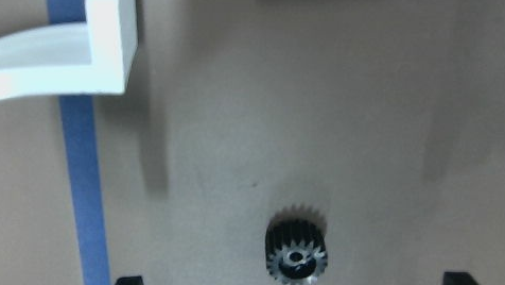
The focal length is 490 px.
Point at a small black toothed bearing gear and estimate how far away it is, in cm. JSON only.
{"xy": [295, 244], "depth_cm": 16.9}
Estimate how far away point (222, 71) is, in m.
0.148
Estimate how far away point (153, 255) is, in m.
0.182
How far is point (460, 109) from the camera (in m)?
0.156
